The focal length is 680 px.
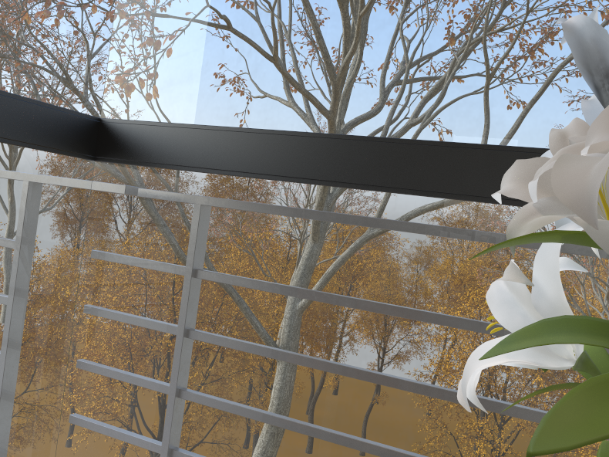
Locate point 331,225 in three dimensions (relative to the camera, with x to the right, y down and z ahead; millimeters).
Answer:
(1697, -168, 42528)

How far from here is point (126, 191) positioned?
6.39 m

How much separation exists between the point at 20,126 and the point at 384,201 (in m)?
12.1

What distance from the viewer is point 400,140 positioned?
1172 mm

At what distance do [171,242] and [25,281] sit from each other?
7.58 meters

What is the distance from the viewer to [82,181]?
631 centimetres

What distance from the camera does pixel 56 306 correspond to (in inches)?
2151

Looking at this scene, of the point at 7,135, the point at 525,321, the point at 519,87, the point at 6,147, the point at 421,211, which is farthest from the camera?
the point at 421,211

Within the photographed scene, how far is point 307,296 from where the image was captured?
5.87 metres

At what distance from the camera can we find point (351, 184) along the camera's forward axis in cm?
121

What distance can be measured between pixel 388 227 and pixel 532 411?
168 centimetres

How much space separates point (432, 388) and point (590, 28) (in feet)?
15.7

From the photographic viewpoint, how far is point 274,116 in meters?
3.81

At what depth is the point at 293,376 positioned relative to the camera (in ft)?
47.1

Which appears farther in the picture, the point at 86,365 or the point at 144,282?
the point at 144,282

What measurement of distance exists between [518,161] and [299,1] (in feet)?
10.9

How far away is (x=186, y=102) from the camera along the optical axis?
3.98 meters

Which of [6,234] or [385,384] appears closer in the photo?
[385,384]

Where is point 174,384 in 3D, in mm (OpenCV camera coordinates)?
(-1136, 1358, 5966)

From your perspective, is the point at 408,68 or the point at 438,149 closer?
the point at 438,149

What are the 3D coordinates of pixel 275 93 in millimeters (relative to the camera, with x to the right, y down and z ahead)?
(-160, -746, 3768)

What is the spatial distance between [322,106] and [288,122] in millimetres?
8741

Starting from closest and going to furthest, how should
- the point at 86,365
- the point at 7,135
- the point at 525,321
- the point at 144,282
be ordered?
the point at 525,321
the point at 7,135
the point at 86,365
the point at 144,282
